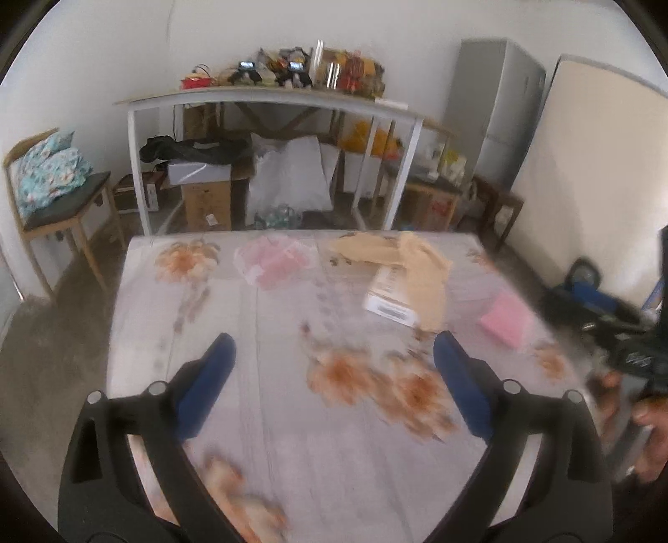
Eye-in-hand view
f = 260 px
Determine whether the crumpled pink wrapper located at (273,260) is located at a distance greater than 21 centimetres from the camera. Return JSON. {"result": true}
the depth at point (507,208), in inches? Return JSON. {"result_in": 55.6}
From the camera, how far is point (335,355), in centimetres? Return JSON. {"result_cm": 26.8}
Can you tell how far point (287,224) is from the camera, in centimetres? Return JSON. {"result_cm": 116.5}
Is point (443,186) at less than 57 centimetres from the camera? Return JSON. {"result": false}
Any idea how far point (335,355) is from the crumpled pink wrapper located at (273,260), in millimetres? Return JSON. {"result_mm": 176}
